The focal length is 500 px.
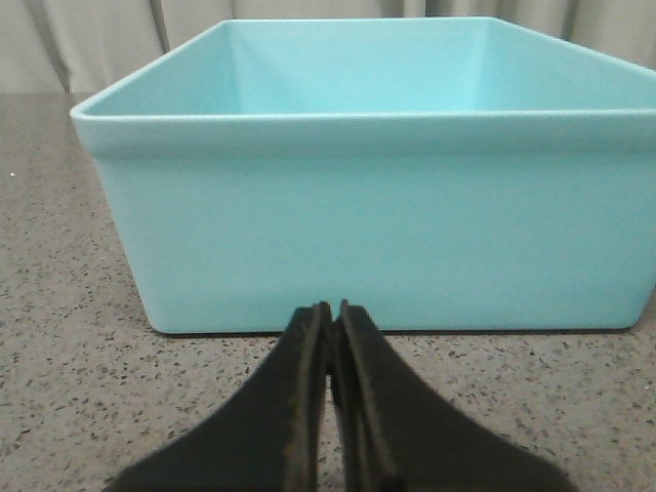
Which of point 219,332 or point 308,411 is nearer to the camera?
point 308,411

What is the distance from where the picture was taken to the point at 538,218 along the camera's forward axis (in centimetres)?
19.1

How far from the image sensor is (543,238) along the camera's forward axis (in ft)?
0.640

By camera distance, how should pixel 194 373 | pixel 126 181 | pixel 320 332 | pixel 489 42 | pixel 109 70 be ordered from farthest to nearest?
pixel 109 70
pixel 489 42
pixel 194 373
pixel 126 181
pixel 320 332

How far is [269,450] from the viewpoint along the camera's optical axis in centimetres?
6.2

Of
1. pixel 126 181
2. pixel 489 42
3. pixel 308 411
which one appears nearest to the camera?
pixel 308 411

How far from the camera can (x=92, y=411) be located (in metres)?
0.189

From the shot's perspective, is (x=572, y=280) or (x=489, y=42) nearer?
(x=572, y=280)

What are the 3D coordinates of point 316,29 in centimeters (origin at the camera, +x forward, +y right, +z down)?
(44.1, -1.1, -16.9)

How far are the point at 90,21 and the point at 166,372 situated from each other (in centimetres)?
55.1

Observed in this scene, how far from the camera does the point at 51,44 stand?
0.630 meters

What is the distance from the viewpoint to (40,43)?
0.618 m

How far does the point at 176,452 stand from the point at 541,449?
151 millimetres

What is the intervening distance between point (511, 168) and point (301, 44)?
0.314 metres

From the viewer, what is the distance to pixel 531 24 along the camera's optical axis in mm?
635

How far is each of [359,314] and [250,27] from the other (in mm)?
384

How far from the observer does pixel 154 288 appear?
20.6 centimetres

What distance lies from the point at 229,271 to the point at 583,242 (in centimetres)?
14.0

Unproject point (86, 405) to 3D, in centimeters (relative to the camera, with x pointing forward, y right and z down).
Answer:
(19.1, -9.1, 6.9)

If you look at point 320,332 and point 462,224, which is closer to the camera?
point 320,332

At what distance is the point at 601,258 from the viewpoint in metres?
0.201

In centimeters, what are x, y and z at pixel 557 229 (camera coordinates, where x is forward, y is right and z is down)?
(19.3, 8.7, 0.2)
